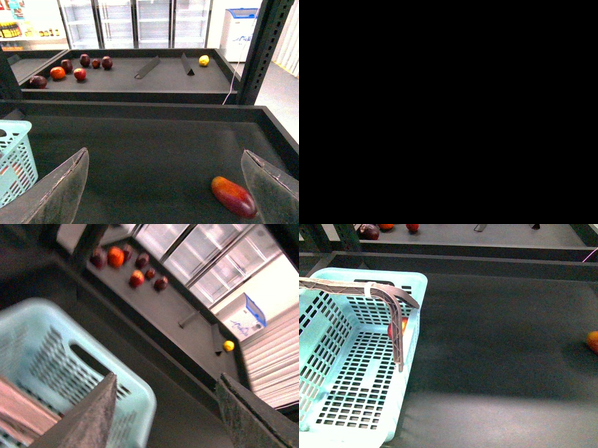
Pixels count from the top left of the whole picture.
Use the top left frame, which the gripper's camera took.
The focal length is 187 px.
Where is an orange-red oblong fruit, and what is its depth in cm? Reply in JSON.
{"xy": [233, 196], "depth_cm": 46.2}
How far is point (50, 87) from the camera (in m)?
1.068
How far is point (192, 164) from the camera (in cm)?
60.6
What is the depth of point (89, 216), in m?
0.472
